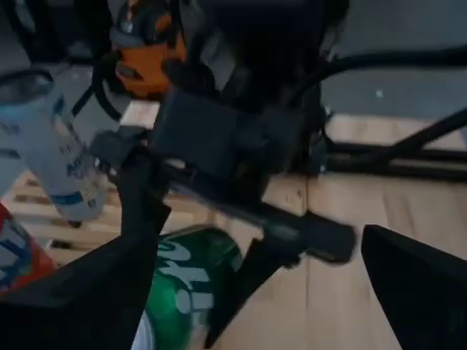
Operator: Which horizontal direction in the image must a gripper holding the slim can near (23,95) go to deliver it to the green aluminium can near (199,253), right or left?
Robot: right
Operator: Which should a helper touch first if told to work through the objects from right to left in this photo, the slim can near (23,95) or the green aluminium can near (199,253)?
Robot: the green aluminium can
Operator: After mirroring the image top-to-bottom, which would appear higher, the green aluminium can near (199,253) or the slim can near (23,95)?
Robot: the green aluminium can
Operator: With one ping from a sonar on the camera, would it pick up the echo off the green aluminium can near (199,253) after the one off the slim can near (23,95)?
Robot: no
